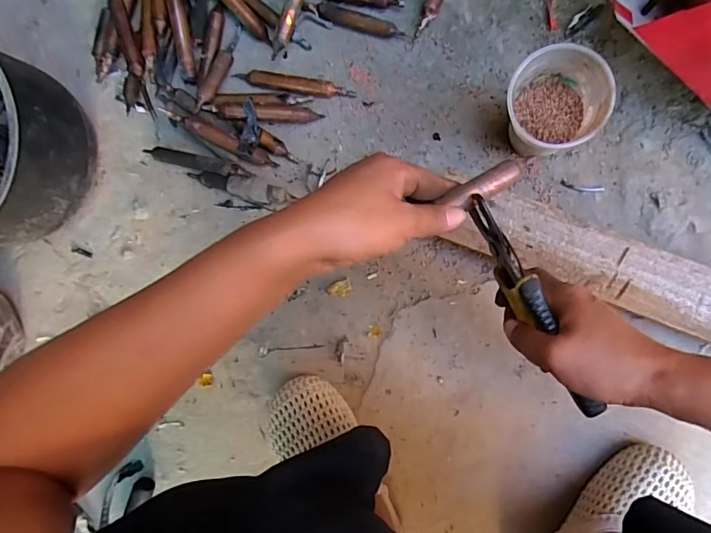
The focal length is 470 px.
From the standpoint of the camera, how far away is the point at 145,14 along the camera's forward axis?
573mm

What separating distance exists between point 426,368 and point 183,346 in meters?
0.348

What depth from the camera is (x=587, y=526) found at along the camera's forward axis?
485 mm

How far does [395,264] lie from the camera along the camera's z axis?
56.1 centimetres

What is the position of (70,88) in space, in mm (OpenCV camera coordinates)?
(-348, -218, 597)

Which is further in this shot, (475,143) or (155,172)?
(155,172)

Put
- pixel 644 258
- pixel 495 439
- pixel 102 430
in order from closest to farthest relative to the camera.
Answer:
pixel 102 430
pixel 644 258
pixel 495 439

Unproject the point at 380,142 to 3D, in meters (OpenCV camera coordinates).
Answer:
(0.031, -0.148, 0.564)

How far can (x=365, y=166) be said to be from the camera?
290 millimetres

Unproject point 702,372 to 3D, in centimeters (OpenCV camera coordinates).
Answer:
(20.7, 6.3, 27.1)

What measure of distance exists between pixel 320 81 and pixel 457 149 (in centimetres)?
18.0

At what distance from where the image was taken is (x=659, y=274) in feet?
1.526

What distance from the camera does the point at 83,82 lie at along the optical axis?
60.3cm

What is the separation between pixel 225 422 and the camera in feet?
1.944

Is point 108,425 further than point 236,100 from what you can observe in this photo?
No

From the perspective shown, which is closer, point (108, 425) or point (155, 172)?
point (108, 425)

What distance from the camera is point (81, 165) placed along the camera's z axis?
55.0 centimetres

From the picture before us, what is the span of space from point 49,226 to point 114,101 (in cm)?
16.9

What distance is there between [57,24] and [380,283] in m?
0.515

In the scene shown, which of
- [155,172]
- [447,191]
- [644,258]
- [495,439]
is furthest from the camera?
[155,172]

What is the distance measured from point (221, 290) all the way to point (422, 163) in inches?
13.98

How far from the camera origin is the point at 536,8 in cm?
52.7

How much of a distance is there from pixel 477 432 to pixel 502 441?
2.9 centimetres
